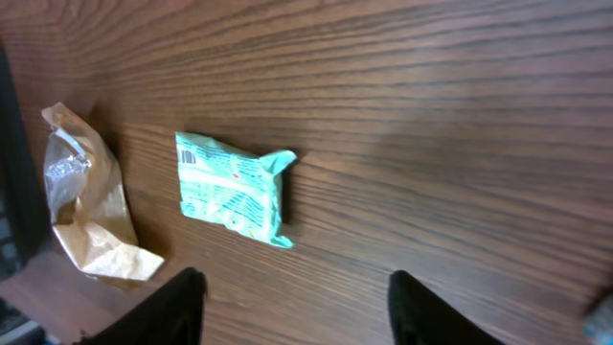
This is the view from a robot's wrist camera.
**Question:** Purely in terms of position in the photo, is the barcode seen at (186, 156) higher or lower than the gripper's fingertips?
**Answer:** Higher

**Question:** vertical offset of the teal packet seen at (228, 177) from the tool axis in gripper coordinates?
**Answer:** Down: 3.0 cm

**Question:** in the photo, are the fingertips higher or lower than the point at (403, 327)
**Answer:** Higher

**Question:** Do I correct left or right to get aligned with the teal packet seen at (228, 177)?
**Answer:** Left

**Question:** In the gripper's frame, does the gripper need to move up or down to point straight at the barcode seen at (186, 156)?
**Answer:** Down

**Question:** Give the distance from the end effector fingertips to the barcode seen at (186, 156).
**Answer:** 18.9 cm

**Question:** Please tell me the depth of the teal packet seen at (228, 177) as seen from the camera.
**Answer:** 23.2 cm

